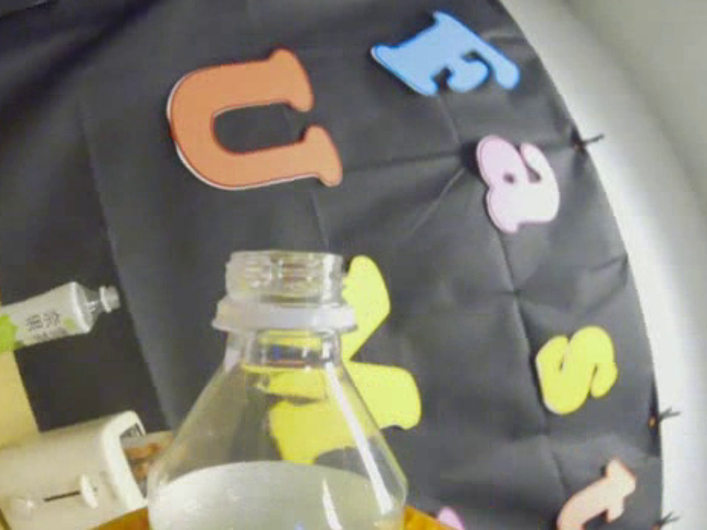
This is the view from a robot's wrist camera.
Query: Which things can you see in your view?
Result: I can see an open bottle, a tube, a white toaster-like object and several colourful letters on a black sheet.
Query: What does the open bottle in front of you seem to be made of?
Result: Clear plastic.
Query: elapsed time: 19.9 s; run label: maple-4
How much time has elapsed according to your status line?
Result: The elapsed time is 19.9 s.
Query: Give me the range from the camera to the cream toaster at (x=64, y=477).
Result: 38cm.
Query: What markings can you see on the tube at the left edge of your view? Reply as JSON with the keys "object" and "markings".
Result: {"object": "tube", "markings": ["printed characters", "green patch"]}
